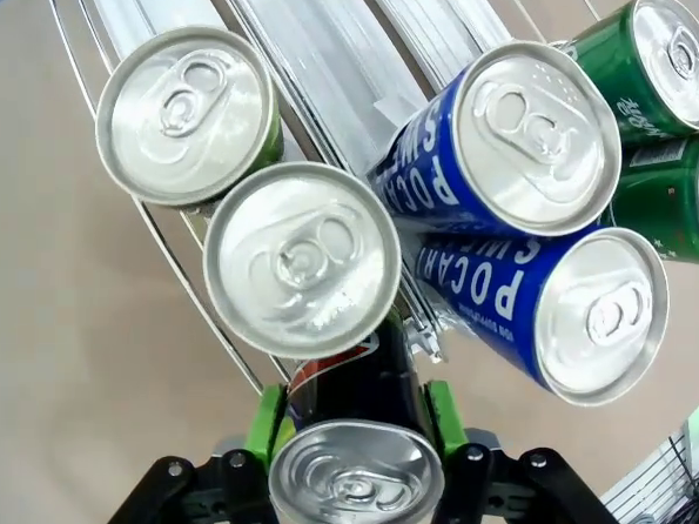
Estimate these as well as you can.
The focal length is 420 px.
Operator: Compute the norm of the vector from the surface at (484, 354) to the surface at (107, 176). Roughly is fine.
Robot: Estimated: 0.25 metres.
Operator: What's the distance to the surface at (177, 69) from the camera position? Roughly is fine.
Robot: About 0.10 metres from the camera.
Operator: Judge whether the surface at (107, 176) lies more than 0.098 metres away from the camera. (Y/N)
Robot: Y
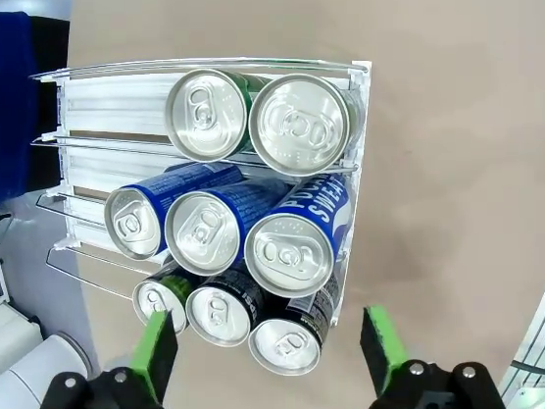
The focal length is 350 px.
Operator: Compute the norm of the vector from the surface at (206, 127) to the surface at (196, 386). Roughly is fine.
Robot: Estimated: 0.42 metres.
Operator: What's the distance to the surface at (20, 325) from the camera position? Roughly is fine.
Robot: About 2.06 metres from the camera.
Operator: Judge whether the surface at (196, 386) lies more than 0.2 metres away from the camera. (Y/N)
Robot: Y
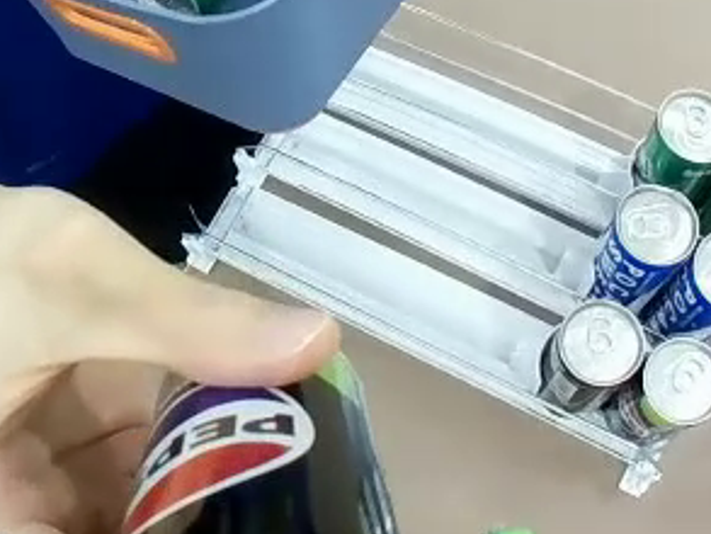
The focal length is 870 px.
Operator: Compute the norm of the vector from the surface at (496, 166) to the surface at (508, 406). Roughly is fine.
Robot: Estimated: 0.19 metres.
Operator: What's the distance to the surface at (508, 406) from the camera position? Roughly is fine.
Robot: About 0.62 metres from the camera.
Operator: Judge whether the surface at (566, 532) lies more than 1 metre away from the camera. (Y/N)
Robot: N
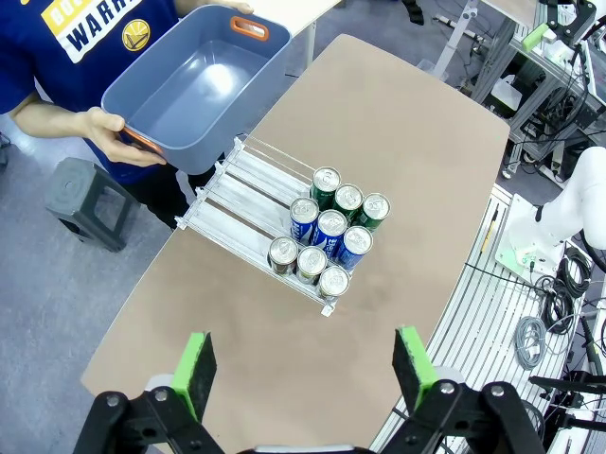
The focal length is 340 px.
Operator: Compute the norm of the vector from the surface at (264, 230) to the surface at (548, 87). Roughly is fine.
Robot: Estimated: 1.60 metres.
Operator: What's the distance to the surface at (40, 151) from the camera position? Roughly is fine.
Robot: About 1.72 metres from the camera.
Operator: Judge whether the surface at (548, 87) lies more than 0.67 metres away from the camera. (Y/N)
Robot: Y
